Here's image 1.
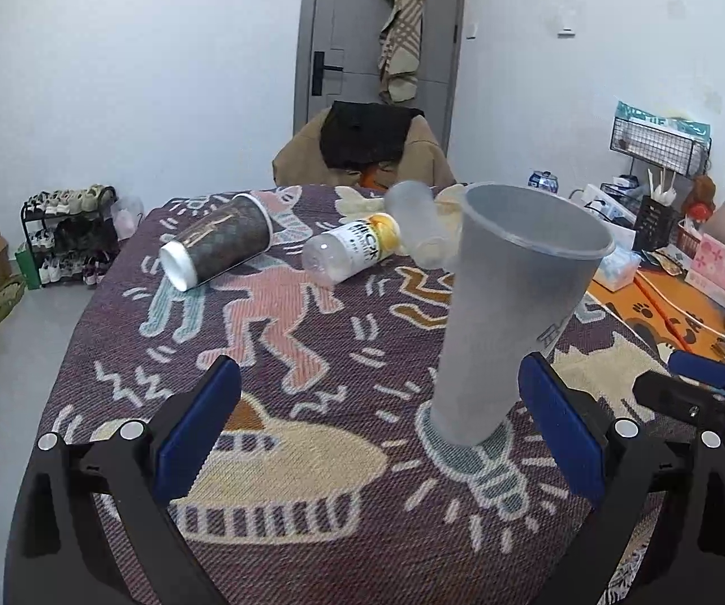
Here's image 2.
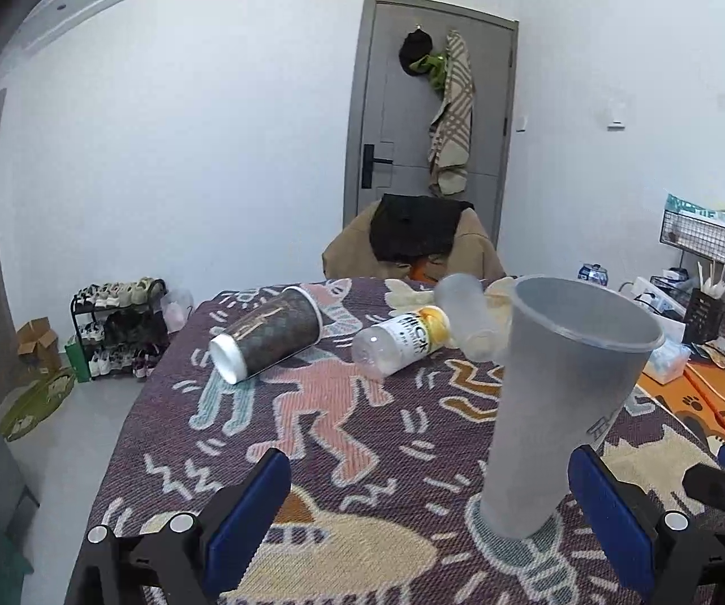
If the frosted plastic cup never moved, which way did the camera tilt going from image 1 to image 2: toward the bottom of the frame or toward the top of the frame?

toward the top of the frame

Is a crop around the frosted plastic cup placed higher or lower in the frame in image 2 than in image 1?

lower

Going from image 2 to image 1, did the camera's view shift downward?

yes

